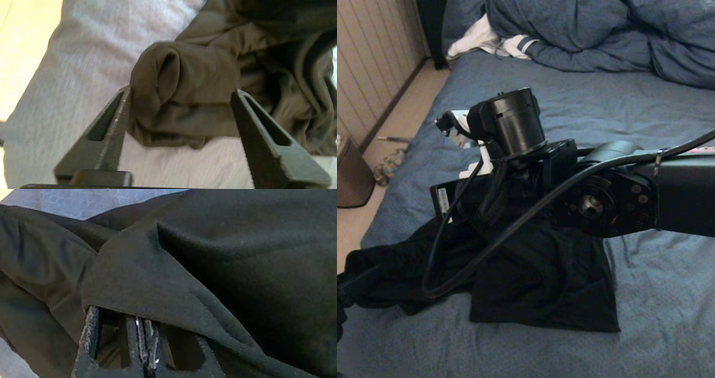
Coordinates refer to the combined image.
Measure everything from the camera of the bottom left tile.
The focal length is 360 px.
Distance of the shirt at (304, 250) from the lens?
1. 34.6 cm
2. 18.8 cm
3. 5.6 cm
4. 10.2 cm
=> 2. 18.8 cm
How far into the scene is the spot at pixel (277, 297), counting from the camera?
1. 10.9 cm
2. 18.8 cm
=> 2. 18.8 cm
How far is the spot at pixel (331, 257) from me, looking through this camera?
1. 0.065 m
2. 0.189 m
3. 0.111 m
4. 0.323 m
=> 2. 0.189 m
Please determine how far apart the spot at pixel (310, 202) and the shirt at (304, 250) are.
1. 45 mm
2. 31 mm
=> 2. 31 mm
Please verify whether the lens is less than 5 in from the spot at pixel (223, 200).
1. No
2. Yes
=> 1. No
